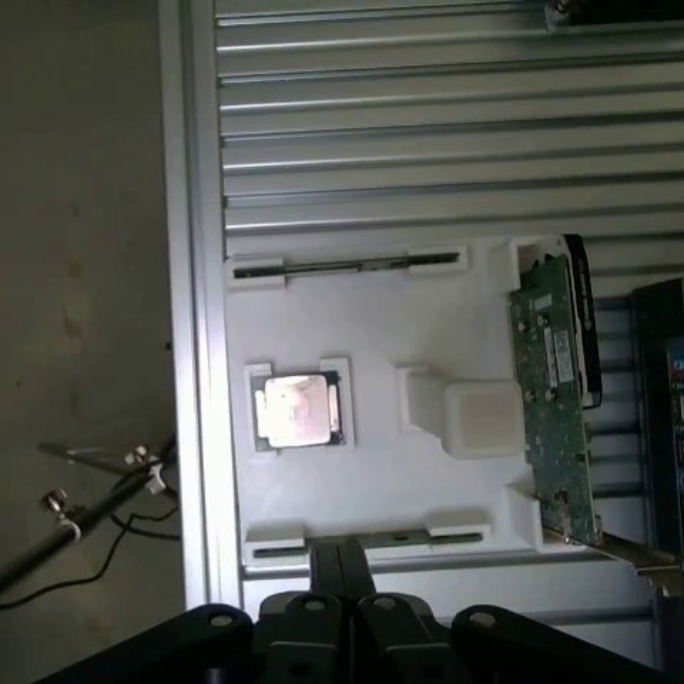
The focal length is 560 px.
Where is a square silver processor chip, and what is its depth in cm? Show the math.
Position in the image: (298, 413)
Opposite edges: (255, 414), (337, 407)
Apparent size = √((337 − 255)² + (414 − 407)²) = 82 px
Physical size ≈ 4.9 cm
Depth = focal length × physical size / apparent size = 560 × 4.9 / 82 = 33.5 cm
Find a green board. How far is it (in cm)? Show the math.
Position in the image: (542, 305)
Opposite edges: (536, 266), (568, 536)
Apparent size = √((568 − 536)² + (536 − 266)²) = 272 px
Physical size ≈ 14.3 cm
Depth = focal length × physical size / apparent size = 560 × 14.3 / 272 = 29.4 cm
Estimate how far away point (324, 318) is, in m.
0.35
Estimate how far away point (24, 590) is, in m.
1.21
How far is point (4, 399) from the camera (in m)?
1.23
